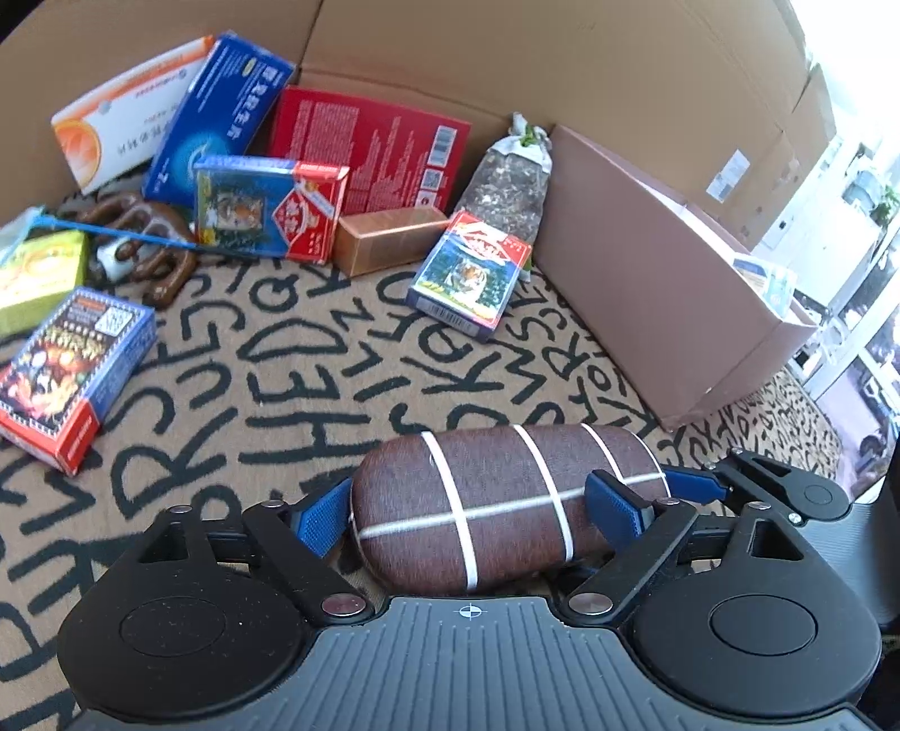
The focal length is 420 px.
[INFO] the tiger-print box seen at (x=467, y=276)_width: 60 millimeters
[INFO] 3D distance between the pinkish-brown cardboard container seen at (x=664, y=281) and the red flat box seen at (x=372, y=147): 217 millimeters
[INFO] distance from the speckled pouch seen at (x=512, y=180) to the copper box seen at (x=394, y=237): 116 millimeters
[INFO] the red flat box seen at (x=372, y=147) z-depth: 237 millimeters
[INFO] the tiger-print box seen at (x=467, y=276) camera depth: 264 millimeters
